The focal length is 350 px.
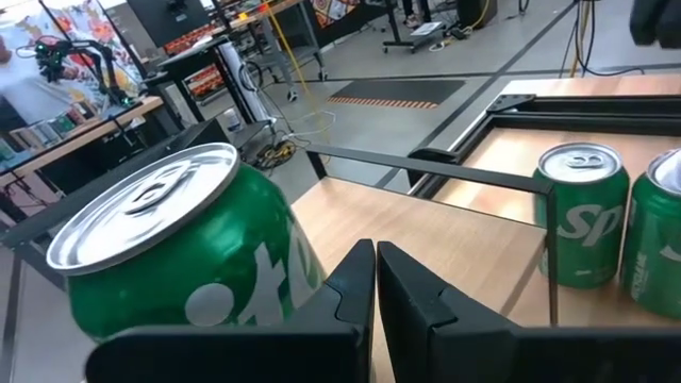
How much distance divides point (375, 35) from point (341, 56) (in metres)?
0.688

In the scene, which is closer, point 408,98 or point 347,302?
point 347,302

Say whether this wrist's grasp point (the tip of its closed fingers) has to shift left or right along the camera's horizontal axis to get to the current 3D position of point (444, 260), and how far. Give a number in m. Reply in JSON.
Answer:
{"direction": "right", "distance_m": 0.048}

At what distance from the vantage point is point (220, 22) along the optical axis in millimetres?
2924

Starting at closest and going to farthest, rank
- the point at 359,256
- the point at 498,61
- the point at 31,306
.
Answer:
the point at 359,256, the point at 31,306, the point at 498,61

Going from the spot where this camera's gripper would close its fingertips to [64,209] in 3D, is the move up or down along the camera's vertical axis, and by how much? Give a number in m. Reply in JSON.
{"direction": "down", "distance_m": 0.071}

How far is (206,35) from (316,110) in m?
1.156

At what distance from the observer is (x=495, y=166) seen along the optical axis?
484 millimetres

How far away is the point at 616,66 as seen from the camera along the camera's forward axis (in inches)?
84.77

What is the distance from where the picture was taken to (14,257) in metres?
2.977

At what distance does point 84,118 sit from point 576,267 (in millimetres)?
2858

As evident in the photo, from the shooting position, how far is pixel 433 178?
49.1 cm

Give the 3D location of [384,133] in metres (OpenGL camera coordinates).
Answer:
(0.304, 0.452, -2.554)

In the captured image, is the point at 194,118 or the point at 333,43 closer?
the point at 194,118

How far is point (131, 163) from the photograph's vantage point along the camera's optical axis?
2228 millimetres

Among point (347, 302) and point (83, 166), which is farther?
point (83, 166)

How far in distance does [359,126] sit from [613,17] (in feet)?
7.240

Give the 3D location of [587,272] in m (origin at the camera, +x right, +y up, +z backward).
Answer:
(0.205, -0.066, -0.286)

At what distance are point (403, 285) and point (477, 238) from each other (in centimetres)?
14.6

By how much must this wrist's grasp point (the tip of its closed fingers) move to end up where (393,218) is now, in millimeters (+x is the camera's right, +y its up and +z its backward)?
(25, 2, -136)

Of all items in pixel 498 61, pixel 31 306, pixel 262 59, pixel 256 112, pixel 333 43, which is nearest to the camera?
pixel 31 306

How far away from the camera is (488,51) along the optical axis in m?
3.133

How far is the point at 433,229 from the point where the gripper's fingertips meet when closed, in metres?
0.123

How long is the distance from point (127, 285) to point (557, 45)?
343.5cm

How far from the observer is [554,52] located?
2669mm

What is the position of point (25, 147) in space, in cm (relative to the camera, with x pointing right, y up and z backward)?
(-197.9, 29.4, -211.9)

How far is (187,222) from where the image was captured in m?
0.101
